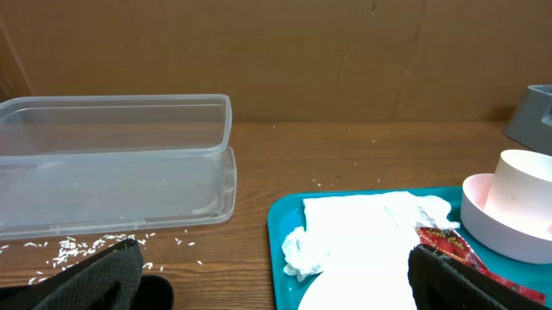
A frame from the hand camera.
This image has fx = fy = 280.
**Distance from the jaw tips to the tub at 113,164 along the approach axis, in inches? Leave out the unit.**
7.1

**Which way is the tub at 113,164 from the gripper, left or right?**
left

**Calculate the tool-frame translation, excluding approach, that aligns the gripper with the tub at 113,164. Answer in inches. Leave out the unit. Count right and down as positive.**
(-6.5, 2.3)

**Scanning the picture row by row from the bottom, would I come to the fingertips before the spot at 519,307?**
no

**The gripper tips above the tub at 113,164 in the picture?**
no

